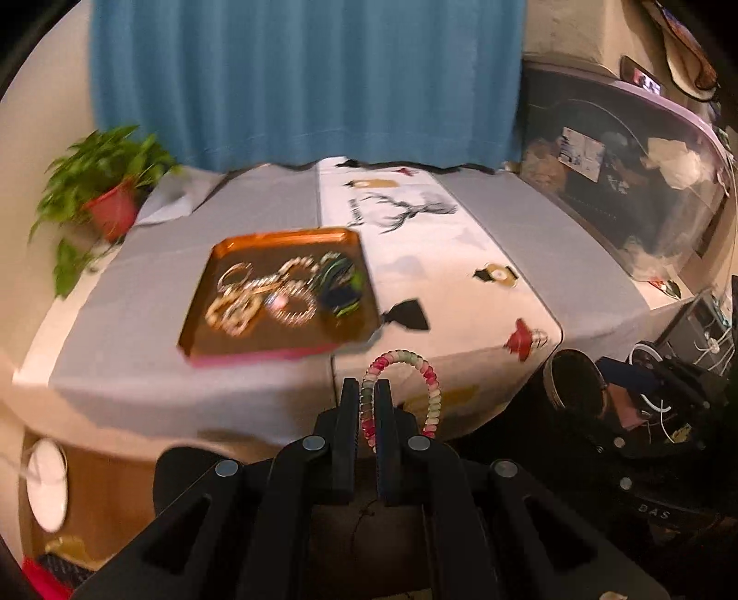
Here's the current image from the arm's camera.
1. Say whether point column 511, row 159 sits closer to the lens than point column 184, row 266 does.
no
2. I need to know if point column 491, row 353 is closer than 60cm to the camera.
yes
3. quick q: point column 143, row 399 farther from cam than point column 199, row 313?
no
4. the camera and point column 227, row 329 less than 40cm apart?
yes
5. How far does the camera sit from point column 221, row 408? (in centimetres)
approx. 30cm
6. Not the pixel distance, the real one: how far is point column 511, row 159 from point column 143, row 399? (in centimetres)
approx. 114cm
